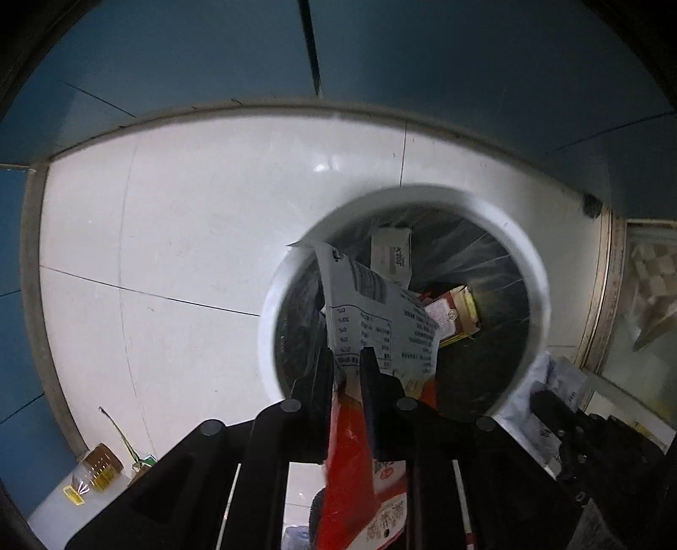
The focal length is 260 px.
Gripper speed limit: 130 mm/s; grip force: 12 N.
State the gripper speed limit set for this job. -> 130 mm/s
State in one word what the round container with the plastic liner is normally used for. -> Trash
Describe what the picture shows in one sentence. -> A black gripper holds a red and white printed package over a round, lined bin on a white tiled floor.
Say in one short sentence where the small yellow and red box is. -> The small yellow and red box is in the round bin.
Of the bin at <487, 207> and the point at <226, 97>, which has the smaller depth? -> The nearer one is the bin at <487, 207>.
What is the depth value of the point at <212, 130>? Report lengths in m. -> It's roughly 0.389 m from the lens.
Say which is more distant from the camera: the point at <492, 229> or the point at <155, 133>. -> The point at <155, 133> lies farther out.
